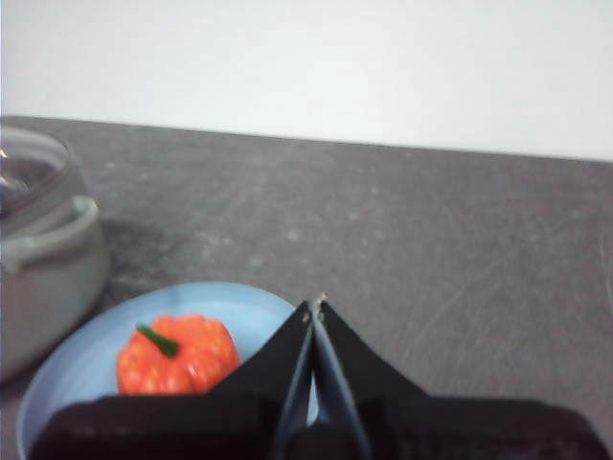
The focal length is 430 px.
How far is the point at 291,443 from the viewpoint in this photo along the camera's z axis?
0.239ft

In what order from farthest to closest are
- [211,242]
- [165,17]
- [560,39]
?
[165,17] → [560,39] → [211,242]

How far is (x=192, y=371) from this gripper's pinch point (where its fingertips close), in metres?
0.17

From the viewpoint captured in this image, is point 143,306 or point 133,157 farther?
point 133,157

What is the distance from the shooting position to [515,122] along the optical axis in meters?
0.70

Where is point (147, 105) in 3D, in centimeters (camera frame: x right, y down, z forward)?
(-32.8, -24.2, 85.5)

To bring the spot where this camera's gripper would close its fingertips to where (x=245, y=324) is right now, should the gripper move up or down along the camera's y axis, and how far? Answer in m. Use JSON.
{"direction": "down", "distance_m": 0.057}

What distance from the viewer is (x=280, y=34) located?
72.9 cm

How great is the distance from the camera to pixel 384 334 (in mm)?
367

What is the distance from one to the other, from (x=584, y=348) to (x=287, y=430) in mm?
358

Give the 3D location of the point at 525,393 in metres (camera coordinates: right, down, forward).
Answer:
(0.154, 0.120, 0.317)

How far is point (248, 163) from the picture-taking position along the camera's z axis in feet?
2.28

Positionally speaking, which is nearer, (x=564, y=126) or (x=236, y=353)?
(x=236, y=353)

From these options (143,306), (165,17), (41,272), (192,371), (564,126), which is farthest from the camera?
(165,17)

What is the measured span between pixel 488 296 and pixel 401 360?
0.12m

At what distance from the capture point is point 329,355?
0.313 ft

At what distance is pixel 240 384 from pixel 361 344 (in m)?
0.03

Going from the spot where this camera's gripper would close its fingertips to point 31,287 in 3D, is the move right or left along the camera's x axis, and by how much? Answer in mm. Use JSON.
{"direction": "left", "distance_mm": 191}

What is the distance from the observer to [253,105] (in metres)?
0.80

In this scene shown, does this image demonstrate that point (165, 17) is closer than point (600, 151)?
No

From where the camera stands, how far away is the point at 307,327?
108 millimetres

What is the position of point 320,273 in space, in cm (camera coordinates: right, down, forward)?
(0.6, 4.6, 44.3)

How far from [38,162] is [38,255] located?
0.16 metres

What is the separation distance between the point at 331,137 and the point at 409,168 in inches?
7.22

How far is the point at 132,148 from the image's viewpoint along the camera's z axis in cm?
75.4

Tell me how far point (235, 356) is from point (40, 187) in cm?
17.9

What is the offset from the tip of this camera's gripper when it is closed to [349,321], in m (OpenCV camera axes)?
(0.031, 0.056, 0.248)
